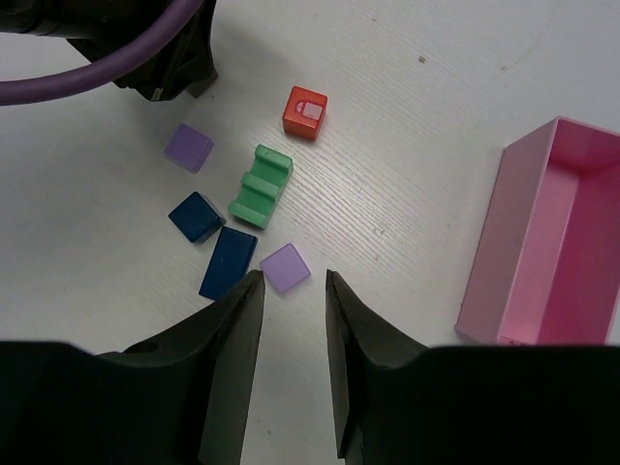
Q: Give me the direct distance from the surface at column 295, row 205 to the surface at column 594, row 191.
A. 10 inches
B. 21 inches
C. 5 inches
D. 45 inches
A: A
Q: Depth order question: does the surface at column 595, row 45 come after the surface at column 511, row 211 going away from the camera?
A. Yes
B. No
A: A
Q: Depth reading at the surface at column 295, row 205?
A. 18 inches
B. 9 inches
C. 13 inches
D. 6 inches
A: C
